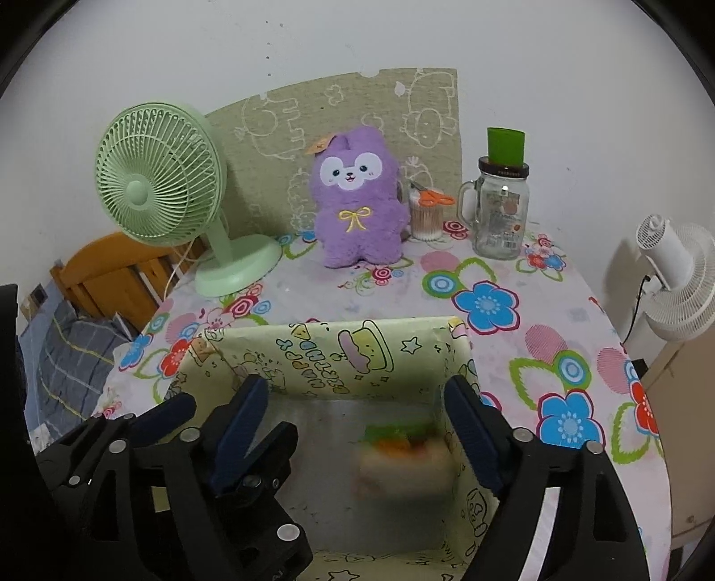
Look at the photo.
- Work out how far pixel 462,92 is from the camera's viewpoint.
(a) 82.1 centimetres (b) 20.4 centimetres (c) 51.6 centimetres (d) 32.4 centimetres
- (d)
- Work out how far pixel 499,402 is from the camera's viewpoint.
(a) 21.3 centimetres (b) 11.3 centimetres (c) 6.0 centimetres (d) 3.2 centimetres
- (a)
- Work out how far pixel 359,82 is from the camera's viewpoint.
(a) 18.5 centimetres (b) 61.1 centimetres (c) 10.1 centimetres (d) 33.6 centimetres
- (d)
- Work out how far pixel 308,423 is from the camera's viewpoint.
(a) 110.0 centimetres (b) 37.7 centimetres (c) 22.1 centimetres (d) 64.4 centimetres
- (c)
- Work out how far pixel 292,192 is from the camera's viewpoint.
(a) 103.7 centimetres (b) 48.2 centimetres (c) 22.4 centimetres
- (b)
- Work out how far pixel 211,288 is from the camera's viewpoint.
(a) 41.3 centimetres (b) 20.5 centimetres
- (a)
